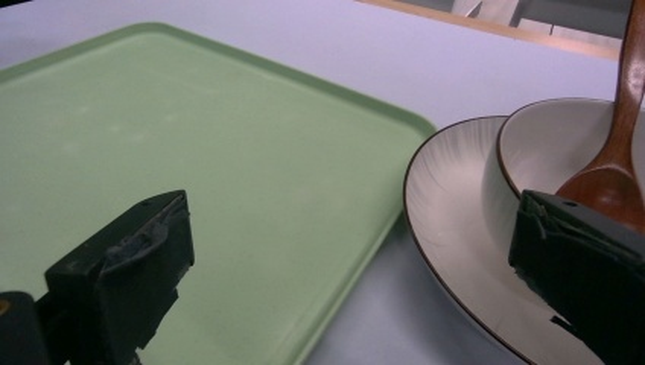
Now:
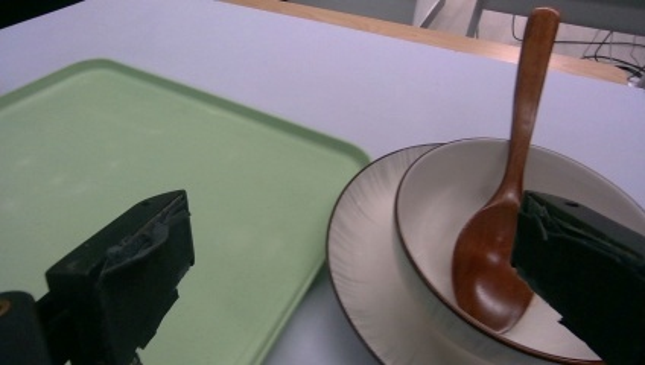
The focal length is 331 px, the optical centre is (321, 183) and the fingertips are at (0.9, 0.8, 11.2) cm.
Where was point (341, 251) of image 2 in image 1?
[417, 212]
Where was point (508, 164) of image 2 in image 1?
[612, 127]
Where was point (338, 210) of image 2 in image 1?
[412, 171]
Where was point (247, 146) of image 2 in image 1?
[304, 111]
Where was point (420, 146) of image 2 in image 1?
[491, 117]
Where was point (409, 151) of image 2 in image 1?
[482, 120]
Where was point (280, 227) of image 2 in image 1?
[344, 188]
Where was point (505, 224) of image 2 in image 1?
[610, 186]
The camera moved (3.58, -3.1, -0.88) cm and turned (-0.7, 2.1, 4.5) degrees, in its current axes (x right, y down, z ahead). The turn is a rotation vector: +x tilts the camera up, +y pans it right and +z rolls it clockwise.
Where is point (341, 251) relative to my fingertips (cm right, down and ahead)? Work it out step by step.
In image 1: (417, 212)
Lens distortion: small
Corrected for the turn = (417, 212) rotated by (0.7, -2.1, -4.5) degrees = (406, 201)
Shift in x = 406 - 341 = 65 px
Pixels from centre = 406 - 321 = 85 px
Depth = (focal length × move right - pixels from centre × move ahead) / shift = (331 × 3.58 - 85 × (-0.88)) / 65 = (1184.98 - (-74.8)) / 65 = 1259.78 / 65 = 19.4 cm
Right of the camera = (x - centre x) × depth / focal length = (341 - 321) × 19.4 / 331 = 1.2 cm
Down from the camera = (y - centre y) × depth / focal length = (251 - 183) × 19.4 / 331 = 4.0 cm
From the fingertips = (right, down, depth) - fingertips = (1.2, 4.0, 19.4) - (0.9, 0.8, 11.2) = (0.3, 3.2, 8.2) cm
Between the fingers? no
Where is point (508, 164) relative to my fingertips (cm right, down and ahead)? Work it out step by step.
In image 1: (612, 127)
Lens distortion: small
Corrected for the turn = (612, 127) rotated by (0.7, -2.1, -4.5) degrees = (587, 103)
Shift in x = 587 - 508 = 79 px
Pixels from centre = 587 - 321 = 266 px
Depth = (focal length × move right - pixels from centre × move ahead) / shift = (331 × 3.58 - 266 × (-0.88)) / 79 = (1184.98 - (-234.08)) / 79 = 1419.06 / 79 = 18.0 cm
Right of the camera = (x - centre x) × depth / focal length = (508 - 321) × 18.0 / 331 = 10.2 cm
Down from the camera = (y - centre y) × depth / focal length = (164 - 183) × 18.0 / 331 = -1.0 cm
From the fingertips = (right, down, depth) - fingertips = (10.2, -1.0, 18.0) - (0.9, 0.8, 11.2) = (9.3, -1.8, 6.8) cm
Between the fingers? no
